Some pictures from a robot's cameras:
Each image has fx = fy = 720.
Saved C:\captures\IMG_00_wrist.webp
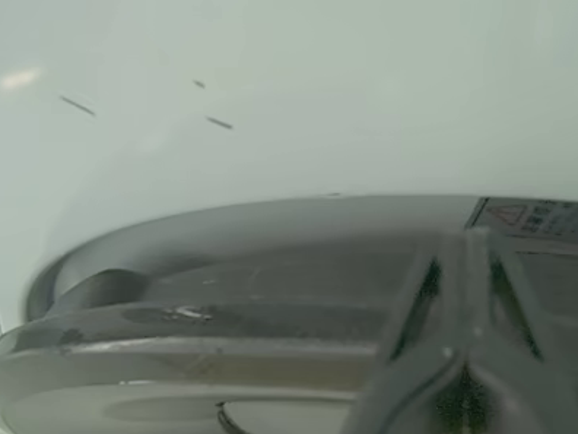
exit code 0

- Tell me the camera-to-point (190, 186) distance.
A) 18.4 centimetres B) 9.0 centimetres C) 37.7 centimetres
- A
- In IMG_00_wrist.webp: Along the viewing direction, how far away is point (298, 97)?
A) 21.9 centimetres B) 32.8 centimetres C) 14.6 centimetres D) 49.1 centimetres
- C
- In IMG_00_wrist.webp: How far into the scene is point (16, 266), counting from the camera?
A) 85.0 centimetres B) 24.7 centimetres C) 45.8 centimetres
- B
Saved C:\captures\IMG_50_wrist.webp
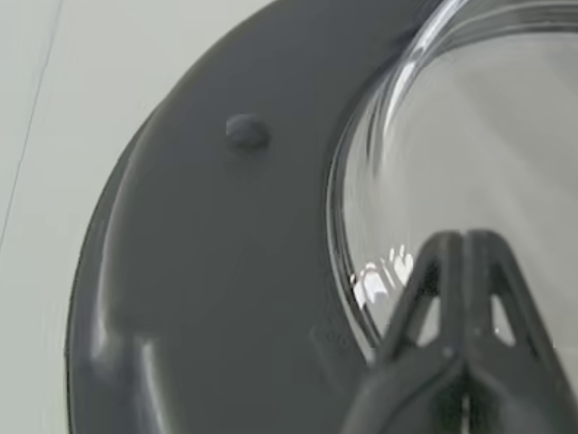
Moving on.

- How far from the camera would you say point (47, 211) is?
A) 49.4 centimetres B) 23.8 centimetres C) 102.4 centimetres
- C
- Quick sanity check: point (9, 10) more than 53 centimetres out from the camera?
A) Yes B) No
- A
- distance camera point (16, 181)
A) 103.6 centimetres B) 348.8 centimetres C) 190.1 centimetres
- A
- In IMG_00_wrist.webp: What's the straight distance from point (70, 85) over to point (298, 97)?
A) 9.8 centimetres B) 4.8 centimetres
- B
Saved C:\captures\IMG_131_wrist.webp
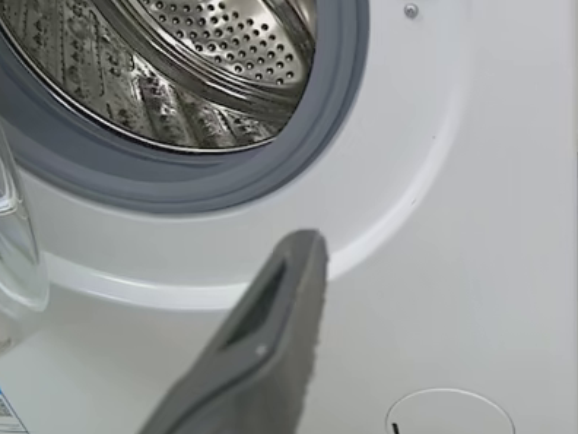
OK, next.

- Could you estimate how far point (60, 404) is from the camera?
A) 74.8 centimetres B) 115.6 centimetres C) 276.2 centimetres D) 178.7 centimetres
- A
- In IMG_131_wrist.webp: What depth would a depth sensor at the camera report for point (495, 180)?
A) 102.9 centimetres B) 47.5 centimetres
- B
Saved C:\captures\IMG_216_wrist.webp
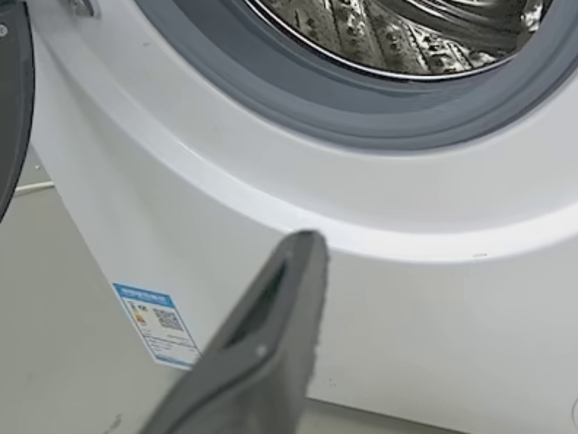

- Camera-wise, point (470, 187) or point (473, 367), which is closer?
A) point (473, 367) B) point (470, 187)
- B
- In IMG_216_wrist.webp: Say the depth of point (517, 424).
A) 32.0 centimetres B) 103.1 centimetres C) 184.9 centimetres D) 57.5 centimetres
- D
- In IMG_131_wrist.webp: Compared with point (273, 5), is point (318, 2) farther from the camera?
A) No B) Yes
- A
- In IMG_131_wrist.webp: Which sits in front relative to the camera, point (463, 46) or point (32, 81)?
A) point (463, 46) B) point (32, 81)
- A
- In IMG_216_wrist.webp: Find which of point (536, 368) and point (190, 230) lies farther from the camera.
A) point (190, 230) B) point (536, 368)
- A
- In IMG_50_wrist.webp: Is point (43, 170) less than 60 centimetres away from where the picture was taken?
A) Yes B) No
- B
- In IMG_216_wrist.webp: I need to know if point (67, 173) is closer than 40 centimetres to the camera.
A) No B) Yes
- A
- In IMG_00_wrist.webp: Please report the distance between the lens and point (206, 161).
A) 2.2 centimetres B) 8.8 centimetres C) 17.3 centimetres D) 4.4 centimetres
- C
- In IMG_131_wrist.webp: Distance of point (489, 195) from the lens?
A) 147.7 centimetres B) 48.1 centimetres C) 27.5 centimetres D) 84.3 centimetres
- B
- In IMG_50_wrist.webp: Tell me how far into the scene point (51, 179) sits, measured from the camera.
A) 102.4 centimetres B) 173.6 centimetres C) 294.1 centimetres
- A
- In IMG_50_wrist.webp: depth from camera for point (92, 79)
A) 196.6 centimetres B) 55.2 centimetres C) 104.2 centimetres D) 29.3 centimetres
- C
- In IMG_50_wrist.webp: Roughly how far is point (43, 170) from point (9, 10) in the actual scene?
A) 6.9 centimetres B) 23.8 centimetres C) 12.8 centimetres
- B
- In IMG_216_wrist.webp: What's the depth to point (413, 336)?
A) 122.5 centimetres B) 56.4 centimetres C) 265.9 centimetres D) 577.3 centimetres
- B
